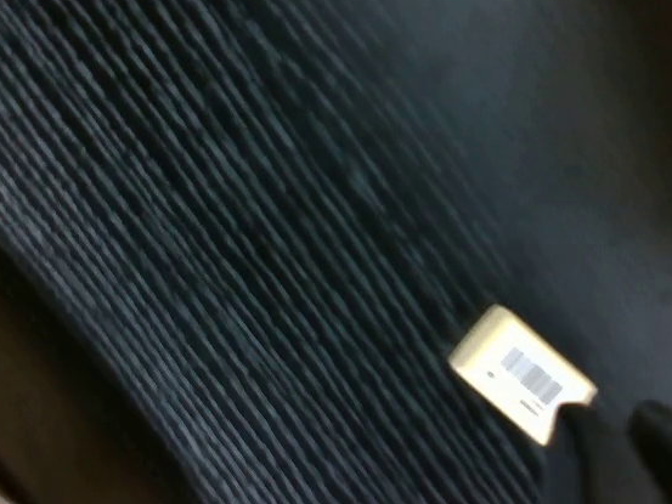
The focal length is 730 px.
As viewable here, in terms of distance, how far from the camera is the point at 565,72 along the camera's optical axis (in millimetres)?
217

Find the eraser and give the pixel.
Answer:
[524, 373]

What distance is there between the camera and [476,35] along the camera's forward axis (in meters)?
0.214

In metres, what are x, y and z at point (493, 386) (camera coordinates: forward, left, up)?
(0.224, -0.048, -0.041)

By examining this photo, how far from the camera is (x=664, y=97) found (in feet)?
0.725

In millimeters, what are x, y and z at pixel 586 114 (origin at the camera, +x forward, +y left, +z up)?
(219, -73, 40)

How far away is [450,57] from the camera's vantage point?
8.42 inches

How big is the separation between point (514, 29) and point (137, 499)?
178 mm

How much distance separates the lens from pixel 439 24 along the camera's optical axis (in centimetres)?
21.3

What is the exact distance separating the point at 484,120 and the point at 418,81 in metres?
0.022

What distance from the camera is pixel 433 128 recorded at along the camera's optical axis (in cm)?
21.6

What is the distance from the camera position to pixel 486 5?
0.701 feet

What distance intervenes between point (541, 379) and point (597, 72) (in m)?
0.092

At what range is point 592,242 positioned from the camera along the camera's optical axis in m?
0.224

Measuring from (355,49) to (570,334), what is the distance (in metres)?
0.107
